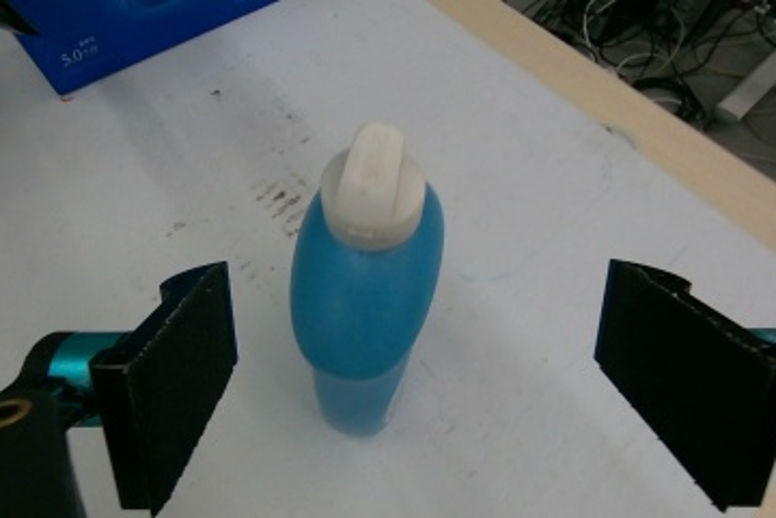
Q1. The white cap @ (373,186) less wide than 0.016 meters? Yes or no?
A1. No.

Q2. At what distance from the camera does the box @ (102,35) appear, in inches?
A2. The z-distance from the camera to the box @ (102,35) is 16.2 inches.

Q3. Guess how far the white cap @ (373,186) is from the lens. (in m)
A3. The z-distance from the camera to the white cap @ (373,186) is 0.135 meters.

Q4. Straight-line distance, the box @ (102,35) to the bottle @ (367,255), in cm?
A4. The vector from the box @ (102,35) to the bottle @ (367,255) has a length of 40.3 centimeters.

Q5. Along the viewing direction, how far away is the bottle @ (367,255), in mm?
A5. From the lens, the bottle @ (367,255) is about 149 millimeters away.

